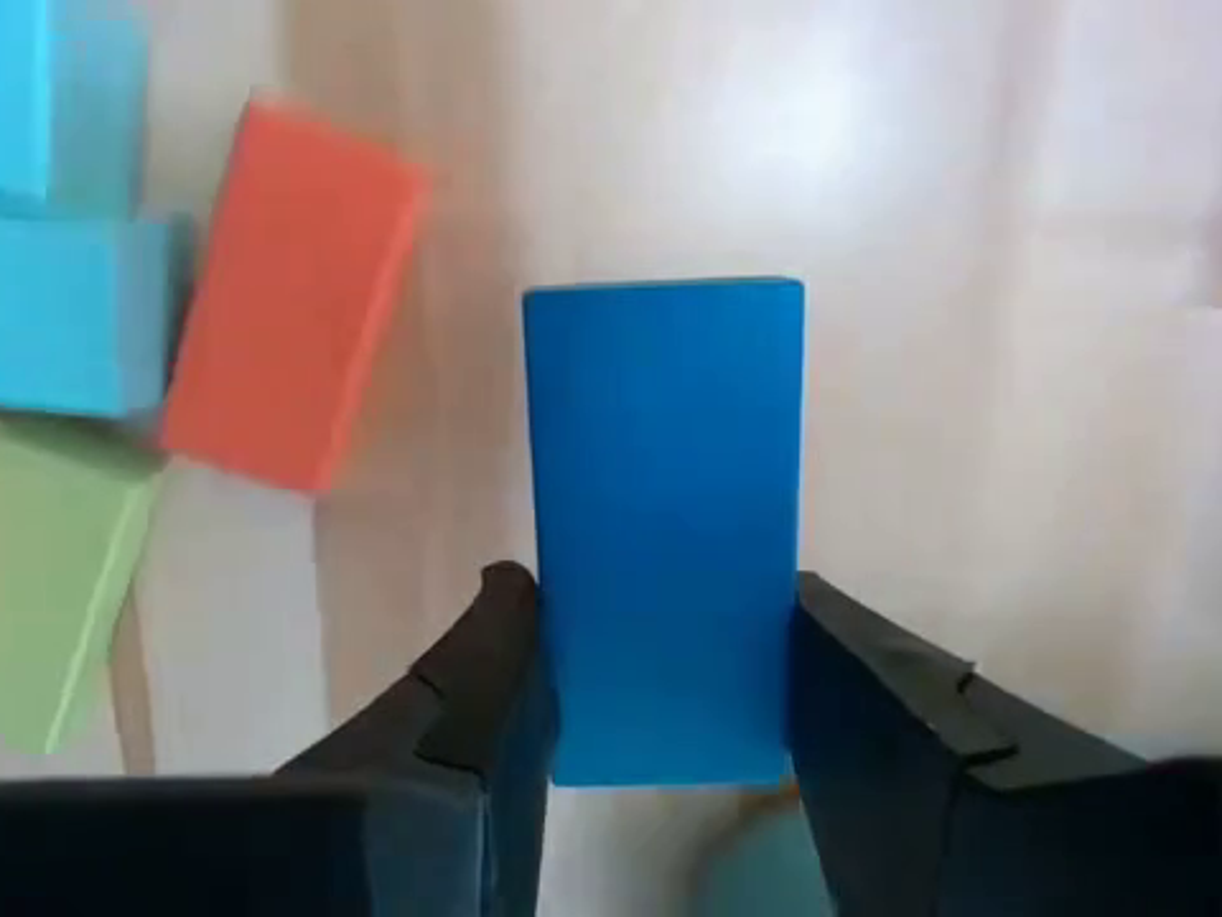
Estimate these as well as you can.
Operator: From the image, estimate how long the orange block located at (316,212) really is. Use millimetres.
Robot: 58mm
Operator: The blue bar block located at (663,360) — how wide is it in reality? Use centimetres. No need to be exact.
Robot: 3cm
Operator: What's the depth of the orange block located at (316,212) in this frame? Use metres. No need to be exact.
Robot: 0.13m
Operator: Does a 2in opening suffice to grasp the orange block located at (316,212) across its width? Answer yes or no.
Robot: yes
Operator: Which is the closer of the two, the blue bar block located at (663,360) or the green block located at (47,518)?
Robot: the blue bar block
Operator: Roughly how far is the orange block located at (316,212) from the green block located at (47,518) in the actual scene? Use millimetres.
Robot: 71mm
